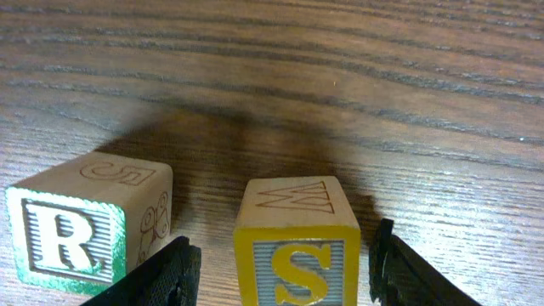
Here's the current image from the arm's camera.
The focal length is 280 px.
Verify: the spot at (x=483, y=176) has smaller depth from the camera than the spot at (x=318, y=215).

no

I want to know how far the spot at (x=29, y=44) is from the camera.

87 millimeters

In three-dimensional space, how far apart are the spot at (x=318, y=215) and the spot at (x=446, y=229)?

59 millimeters

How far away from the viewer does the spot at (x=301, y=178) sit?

90 millimeters

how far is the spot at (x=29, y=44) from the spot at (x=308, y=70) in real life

88 millimeters

